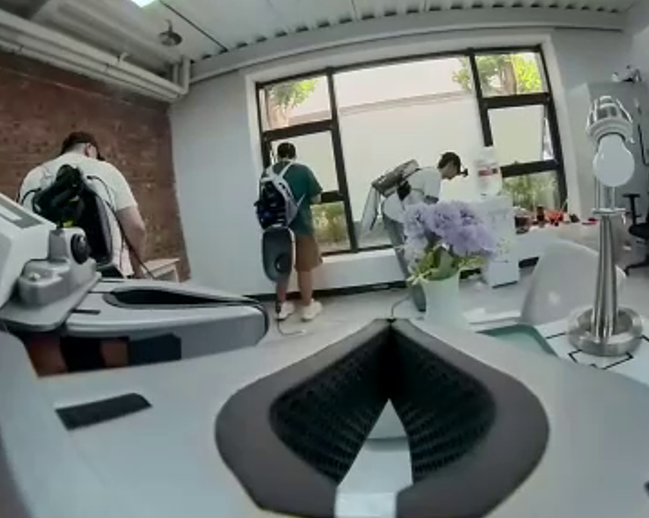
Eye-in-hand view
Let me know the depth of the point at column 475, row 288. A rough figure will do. 2.4 m
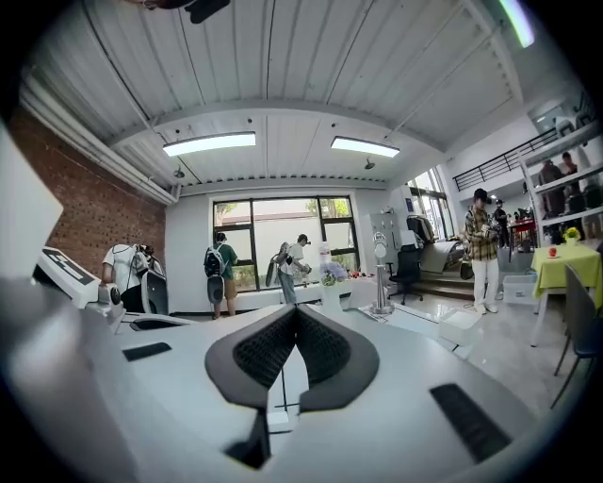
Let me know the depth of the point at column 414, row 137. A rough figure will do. 1.6 m
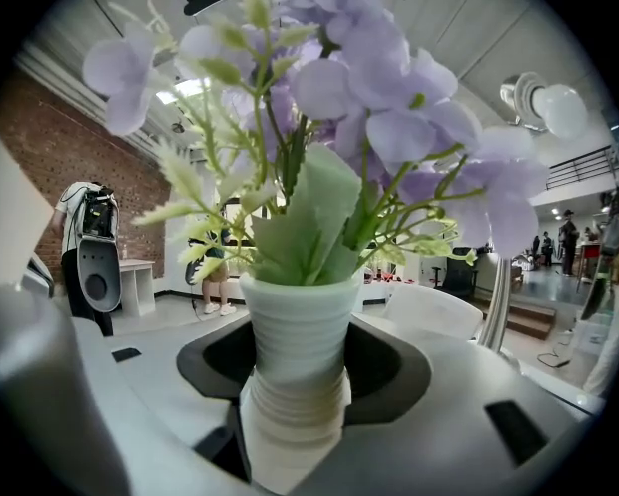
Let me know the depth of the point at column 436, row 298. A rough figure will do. 0.4 m
